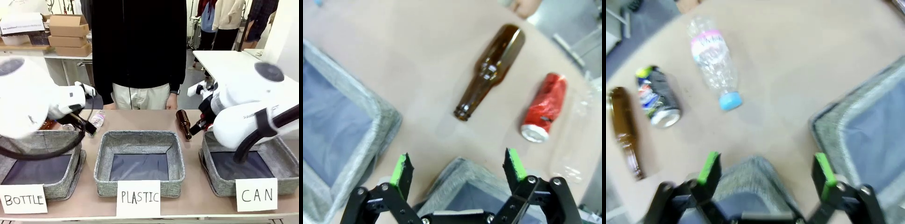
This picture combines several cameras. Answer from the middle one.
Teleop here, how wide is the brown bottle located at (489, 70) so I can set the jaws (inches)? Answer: 2
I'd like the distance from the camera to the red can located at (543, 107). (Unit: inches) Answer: 10
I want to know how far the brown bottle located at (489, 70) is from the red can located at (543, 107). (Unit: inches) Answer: 4
